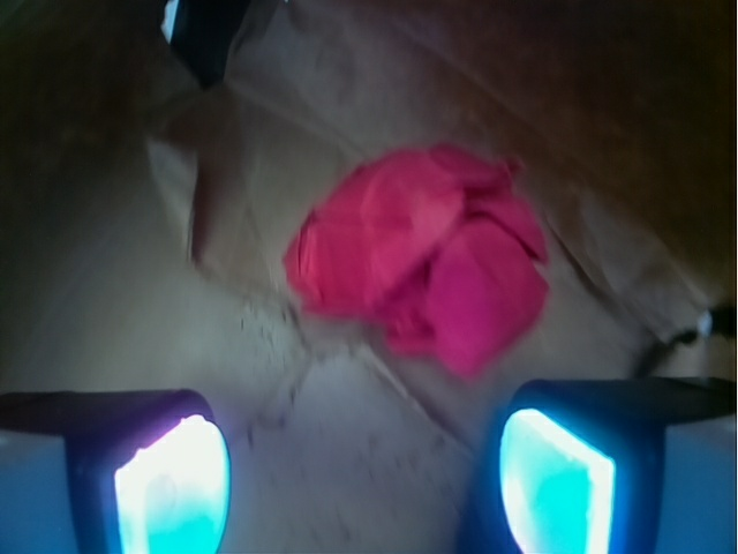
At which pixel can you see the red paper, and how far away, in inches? (x=420, y=263), 2.6 inches
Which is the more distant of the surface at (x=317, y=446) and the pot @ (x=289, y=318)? I can't answer that: there isn't a pot in the photo.
